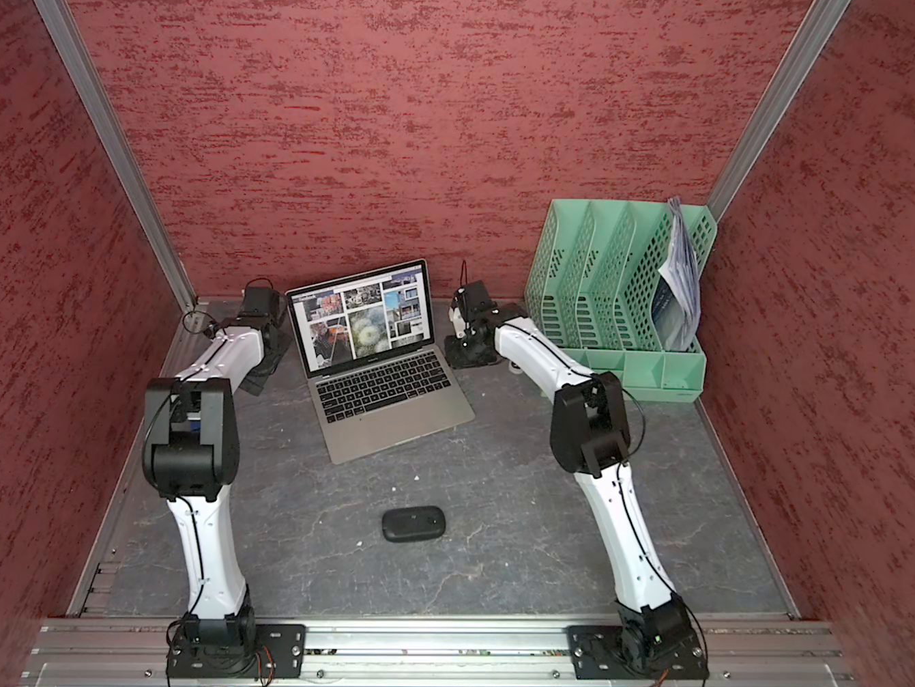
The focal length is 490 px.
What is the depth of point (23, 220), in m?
0.724
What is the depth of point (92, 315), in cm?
88.6
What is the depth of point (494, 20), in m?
0.788
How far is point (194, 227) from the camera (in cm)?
110.2
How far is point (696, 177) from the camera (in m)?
1.011
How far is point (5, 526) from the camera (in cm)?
69.8
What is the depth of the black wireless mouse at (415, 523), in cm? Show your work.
Opposite edges: (383, 523), (447, 523)
Physical size ≈ 11.3 cm
Apparent size = 447 - 383 = 64 px
Depth = focal length * physical size / apparent size = 490 * 11.3 / 64 = 86.5 cm
